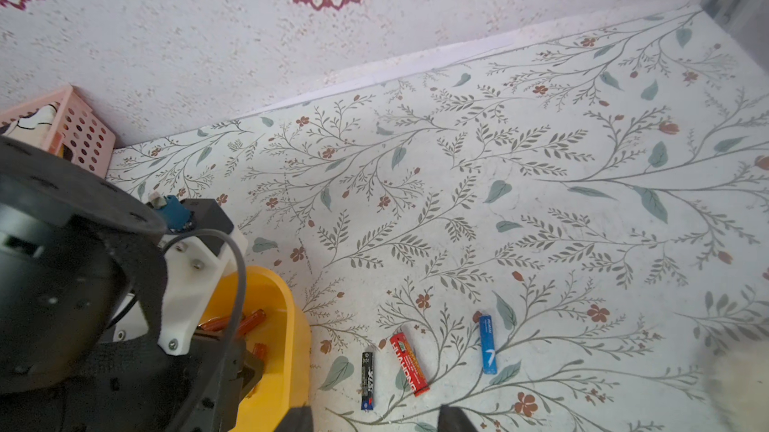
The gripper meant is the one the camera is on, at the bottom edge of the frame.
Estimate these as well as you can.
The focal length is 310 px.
How far across, left or right, is the red battery near 403,347 from the jaws, in centimetres? Round it. Return JSON. Use signs: + is right.
Answer: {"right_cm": 2}
Is the gripper more to the left than the blue battery near 488,350 is? Return JSON.
Answer: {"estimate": true}
Tool tip moves 20 centimeters along its heading. Still short of the blue battery near 488,350 afterwards? Return JSON.
Answer: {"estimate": false}
